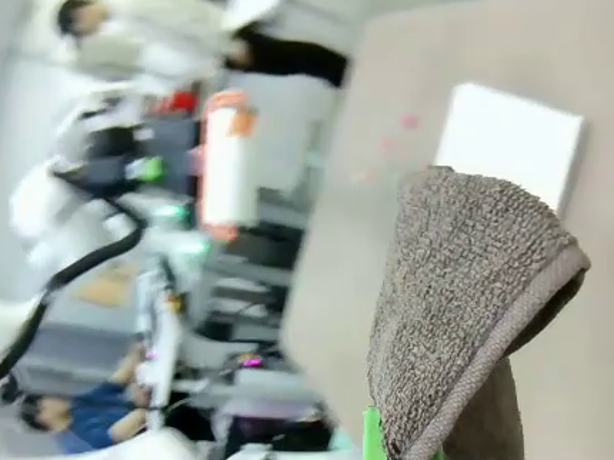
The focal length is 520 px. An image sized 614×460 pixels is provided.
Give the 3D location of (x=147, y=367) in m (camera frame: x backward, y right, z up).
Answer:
(-2.485, -0.807, -0.685)

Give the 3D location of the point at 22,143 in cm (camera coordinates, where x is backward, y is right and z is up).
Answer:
(-485.4, -294.6, 96.9)

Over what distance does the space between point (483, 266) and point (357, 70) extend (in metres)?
0.756

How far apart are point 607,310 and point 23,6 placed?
5.862 metres

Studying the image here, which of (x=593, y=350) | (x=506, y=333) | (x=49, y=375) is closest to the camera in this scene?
(x=506, y=333)

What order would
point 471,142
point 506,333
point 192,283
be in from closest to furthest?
1. point 506,333
2. point 471,142
3. point 192,283

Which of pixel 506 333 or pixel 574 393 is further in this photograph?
pixel 574 393

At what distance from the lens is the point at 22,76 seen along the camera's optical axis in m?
4.735

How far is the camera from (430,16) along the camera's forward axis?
2.128 ft

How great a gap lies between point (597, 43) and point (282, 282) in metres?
1.968

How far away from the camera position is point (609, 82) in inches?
15.12

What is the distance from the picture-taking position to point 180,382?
2287mm

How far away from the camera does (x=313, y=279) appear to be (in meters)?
0.832

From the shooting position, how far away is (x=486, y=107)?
0.436 meters

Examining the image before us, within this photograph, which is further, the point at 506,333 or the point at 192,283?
the point at 192,283

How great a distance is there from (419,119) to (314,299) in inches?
13.09

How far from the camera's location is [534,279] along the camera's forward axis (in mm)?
108

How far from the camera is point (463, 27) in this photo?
22.93 inches

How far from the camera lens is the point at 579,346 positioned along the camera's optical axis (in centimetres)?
37.1

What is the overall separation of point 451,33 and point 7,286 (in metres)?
5.682

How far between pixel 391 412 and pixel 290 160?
2.953 m

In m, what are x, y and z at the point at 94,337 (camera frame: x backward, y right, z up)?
(-5.551, -2.435, -1.195)

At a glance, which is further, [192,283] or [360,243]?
[192,283]
